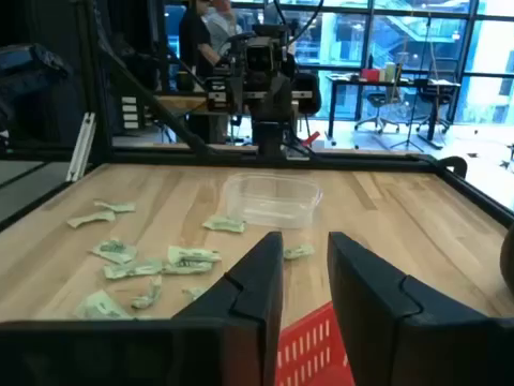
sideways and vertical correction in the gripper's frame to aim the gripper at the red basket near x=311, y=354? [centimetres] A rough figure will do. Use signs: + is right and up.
1, -15
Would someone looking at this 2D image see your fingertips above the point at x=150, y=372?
yes
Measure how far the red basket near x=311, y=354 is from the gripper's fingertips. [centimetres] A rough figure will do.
18
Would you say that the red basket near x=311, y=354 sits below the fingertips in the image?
yes
